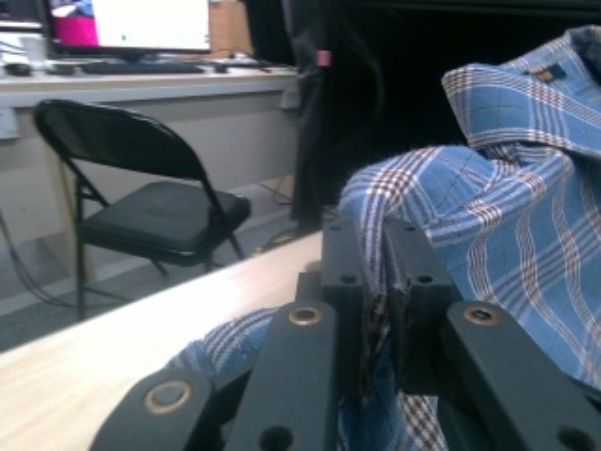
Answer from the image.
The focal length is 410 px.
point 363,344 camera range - 0.082 metres.
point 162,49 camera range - 1.738 metres.
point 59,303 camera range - 1.460 metres.
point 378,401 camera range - 0.088 metres.
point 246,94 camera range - 1.784 metres.
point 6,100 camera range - 1.213 metres.
